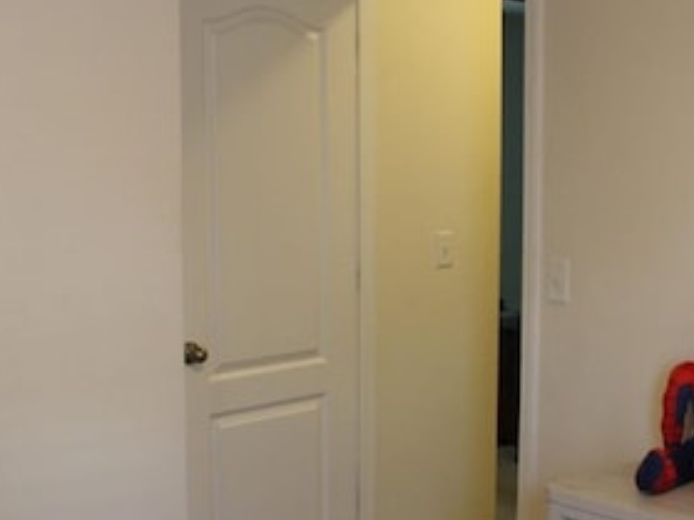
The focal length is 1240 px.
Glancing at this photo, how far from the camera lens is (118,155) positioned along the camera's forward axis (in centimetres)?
276

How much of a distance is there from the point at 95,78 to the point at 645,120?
131cm

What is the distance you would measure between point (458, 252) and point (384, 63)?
0.71m

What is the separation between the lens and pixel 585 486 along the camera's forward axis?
110 inches

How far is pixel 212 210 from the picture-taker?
3.50m

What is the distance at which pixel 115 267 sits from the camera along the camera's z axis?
2.76 metres

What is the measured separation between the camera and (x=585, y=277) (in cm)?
319

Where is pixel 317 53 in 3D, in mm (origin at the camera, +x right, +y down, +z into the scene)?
(-89, -608, 3739)

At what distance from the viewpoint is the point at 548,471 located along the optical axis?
10.8 ft

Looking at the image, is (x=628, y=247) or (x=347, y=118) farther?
(x=347, y=118)

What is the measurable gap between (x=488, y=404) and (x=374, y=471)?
1.94 ft

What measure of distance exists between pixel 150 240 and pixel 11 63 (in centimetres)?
49

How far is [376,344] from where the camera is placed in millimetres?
4058

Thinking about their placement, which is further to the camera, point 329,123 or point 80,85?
point 329,123

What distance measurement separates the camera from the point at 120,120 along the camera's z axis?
276cm

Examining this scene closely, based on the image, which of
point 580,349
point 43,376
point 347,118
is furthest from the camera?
point 347,118

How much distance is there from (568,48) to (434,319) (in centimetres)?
128

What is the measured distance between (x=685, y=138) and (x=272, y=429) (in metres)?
1.48

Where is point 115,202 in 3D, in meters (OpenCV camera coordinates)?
(-0.51, -0.13, 2.76)

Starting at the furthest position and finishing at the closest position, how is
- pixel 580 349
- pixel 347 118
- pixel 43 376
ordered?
pixel 347 118 → pixel 580 349 → pixel 43 376

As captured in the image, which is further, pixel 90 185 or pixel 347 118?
pixel 347 118

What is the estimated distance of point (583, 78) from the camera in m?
3.19

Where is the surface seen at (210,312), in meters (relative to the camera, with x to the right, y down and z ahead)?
(-0.39, 0.15, 3.50)
